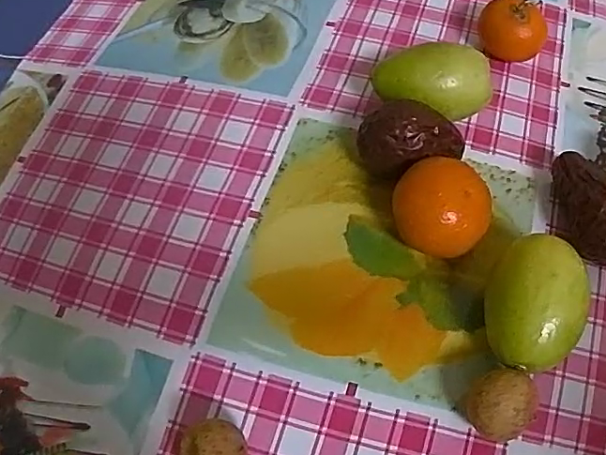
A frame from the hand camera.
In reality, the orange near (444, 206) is 37mm wide.
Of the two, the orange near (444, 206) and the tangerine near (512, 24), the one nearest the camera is the orange.
